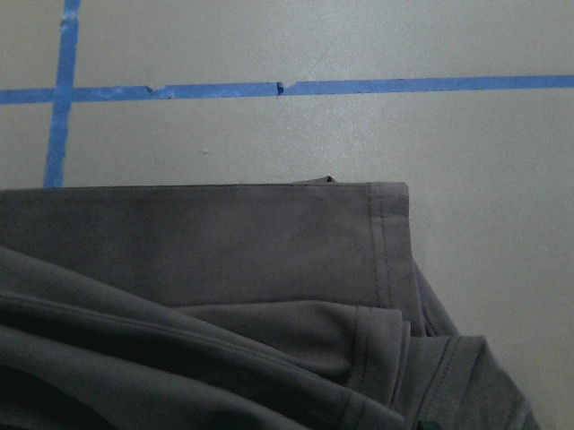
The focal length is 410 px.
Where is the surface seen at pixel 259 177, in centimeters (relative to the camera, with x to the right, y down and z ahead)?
(-1.6, -2.0, 23.3)

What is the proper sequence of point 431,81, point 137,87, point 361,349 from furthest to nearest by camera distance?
1. point 431,81
2. point 137,87
3. point 361,349

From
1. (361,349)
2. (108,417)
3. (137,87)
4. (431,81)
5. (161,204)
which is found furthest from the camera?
(431,81)

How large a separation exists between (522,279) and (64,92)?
0.280 meters

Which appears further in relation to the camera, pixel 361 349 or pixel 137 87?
pixel 137 87

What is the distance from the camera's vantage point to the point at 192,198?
222 millimetres

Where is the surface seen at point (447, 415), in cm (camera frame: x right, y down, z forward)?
(7.3, 9.3, 19.0)

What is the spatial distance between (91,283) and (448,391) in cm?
17.2

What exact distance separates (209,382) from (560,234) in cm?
21.0

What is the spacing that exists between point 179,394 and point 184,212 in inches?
3.52

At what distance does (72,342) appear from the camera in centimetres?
17.9

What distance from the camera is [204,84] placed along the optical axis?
253mm

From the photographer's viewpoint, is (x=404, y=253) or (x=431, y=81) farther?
(x=431, y=81)

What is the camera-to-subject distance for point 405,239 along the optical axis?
226 mm

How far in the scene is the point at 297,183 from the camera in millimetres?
231

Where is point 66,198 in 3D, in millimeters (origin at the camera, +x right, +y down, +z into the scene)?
(-113, -8, 212)

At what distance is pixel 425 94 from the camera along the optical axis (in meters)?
0.266

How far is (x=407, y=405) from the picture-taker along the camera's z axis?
19.1 centimetres

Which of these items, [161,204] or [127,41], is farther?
[127,41]

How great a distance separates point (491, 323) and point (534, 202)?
81mm

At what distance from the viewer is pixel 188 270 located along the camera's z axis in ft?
0.690

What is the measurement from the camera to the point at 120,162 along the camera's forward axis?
22.9 centimetres

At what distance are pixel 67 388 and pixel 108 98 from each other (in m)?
0.158
